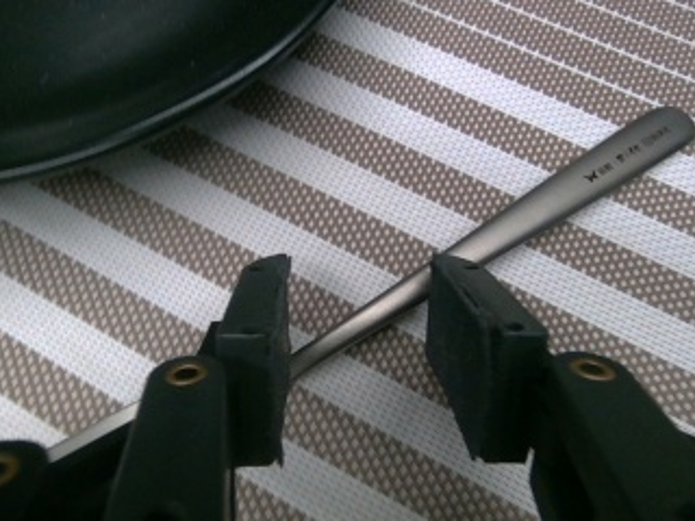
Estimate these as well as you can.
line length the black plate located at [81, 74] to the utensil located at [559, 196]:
12 centimeters
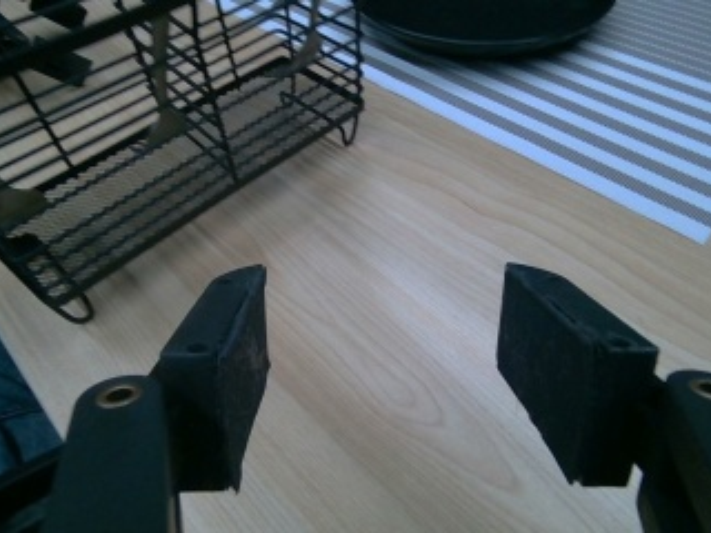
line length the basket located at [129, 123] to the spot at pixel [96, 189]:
5 centimeters
